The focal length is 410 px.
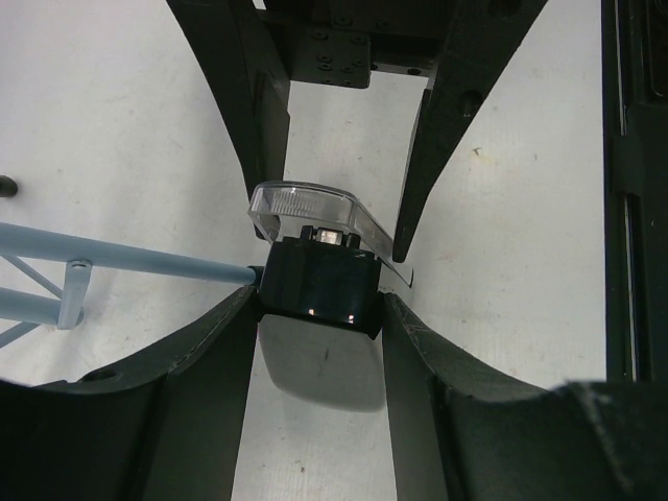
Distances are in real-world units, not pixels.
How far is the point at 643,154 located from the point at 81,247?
0.422 meters

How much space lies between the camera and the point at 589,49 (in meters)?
0.376

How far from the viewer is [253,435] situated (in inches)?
12.07

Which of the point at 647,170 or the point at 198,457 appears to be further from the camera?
the point at 647,170

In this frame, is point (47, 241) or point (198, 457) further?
point (47, 241)

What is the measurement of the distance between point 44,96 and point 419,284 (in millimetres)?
403

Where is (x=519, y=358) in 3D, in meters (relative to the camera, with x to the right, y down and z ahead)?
(0.142, 0.078, 0.309)

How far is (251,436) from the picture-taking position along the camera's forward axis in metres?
0.306

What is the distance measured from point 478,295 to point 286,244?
23.1 cm

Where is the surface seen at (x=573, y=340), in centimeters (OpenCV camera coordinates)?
(18.4, 6.5, 31.0)

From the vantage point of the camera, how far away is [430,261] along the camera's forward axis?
1.092 ft

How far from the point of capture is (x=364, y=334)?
0.133 meters

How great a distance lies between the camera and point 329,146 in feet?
1.200

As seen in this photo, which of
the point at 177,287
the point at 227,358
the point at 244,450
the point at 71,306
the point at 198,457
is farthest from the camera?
the point at 177,287

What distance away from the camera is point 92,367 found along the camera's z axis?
328mm

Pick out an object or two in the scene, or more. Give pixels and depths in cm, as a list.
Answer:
- metronome (313, 284): 13.2 cm

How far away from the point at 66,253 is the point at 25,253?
0.016 metres

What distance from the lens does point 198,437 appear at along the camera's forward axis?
0.085 m
